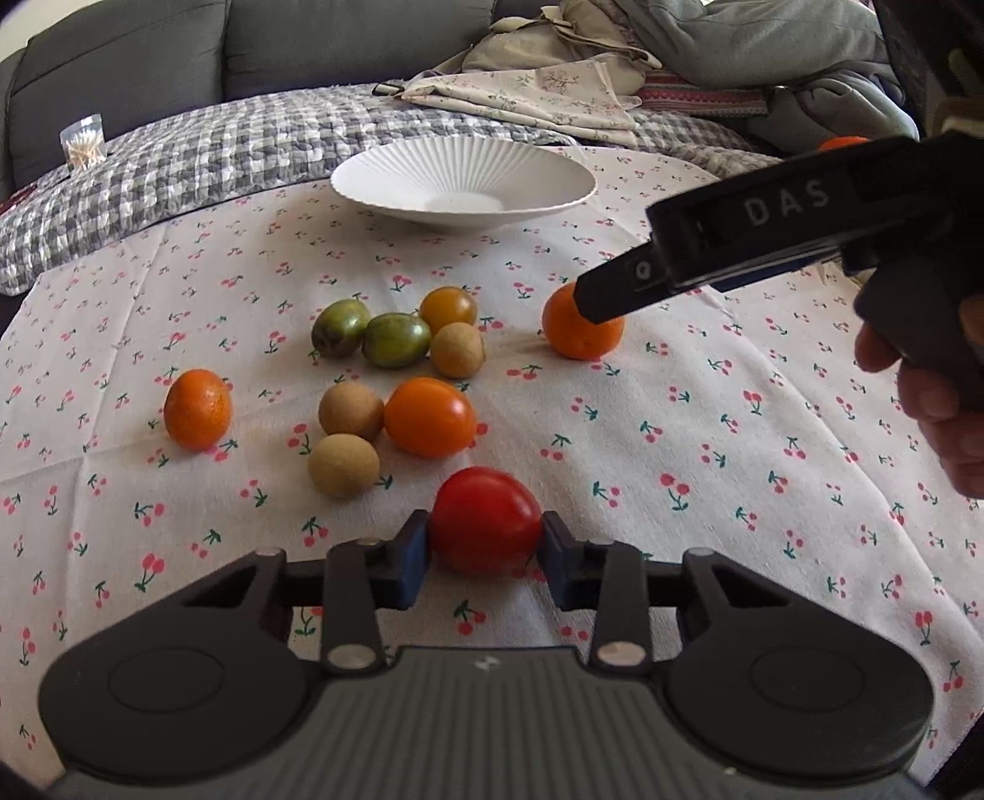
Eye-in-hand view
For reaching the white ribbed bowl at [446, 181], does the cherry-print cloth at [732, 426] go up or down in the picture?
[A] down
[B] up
[B] up
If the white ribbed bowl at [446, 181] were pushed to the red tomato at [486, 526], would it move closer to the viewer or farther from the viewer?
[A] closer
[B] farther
[A] closer
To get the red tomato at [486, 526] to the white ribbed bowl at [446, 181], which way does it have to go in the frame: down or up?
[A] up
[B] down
[A] up
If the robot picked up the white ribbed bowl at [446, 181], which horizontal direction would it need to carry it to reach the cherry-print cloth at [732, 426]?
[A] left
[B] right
[B] right
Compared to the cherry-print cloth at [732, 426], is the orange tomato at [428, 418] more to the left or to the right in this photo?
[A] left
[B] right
[A] left
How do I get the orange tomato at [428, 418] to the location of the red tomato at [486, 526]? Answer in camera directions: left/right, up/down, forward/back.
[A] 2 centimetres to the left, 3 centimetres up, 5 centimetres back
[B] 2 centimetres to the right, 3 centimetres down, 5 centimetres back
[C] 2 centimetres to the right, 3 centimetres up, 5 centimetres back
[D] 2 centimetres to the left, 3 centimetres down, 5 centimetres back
[B] 2 centimetres to the right, 3 centimetres down, 5 centimetres back
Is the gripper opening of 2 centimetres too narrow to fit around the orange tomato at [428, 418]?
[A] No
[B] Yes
[B] Yes
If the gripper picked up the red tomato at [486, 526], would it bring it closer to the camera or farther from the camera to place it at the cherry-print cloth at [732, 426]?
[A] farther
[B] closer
[A] farther
